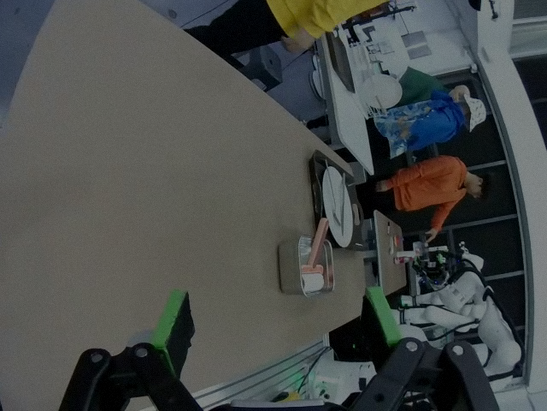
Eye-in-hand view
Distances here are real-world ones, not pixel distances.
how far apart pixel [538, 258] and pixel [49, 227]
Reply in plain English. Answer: Pixel [538, 258] and pixel [49, 227] sit about 422.7 centimeters from each other.
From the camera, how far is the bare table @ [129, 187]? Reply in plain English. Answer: The z-distance from the camera to the bare table @ [129, 187] is 35.9 centimeters.
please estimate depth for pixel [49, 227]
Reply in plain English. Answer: The depth of pixel [49, 227] is 26.0 centimeters.
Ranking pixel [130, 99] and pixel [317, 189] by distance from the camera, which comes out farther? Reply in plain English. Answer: In this photo, of pixel [130, 99] and pixel [317, 189], the more distant one is pixel [317, 189].
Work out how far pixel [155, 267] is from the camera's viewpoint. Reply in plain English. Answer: From where the picture was taken, pixel [155, 267] is about 37.3 centimeters away.
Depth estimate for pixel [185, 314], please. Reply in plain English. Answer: Relative to the camera, pixel [185, 314] sits at a depth of 13.2 centimeters.
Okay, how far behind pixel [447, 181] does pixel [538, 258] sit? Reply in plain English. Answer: The front-to-back separation from pixel [447, 181] back to pixel [538, 258] is 69.1 centimeters.
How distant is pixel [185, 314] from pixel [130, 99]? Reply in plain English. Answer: Straight-line distance, pixel [130, 99] to pixel [185, 314]: 34.9 centimeters.
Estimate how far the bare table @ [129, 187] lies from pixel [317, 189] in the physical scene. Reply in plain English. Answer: Going straight from pixel [317, 189] to the bare table @ [129, 187] covers 57.5 centimeters.
